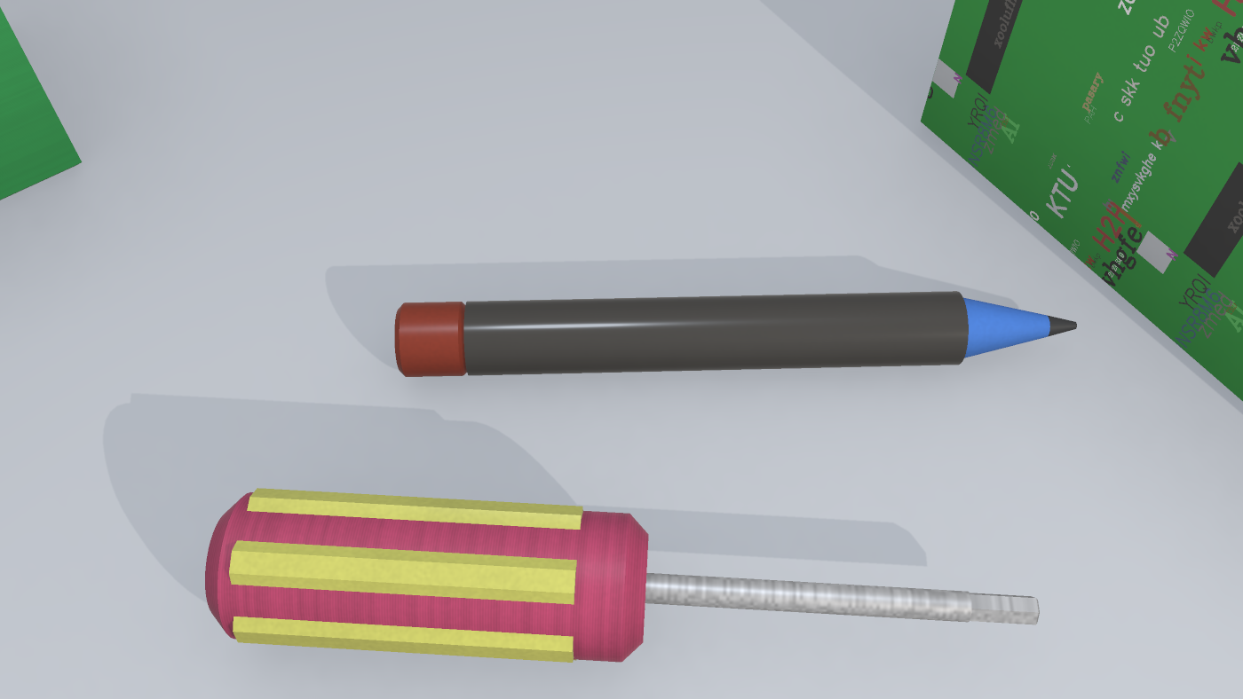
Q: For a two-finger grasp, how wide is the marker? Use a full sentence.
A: The width across the marker works out to 13 mm.
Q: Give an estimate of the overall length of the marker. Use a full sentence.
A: The maximum extent of the marker is roughly 121 mm.
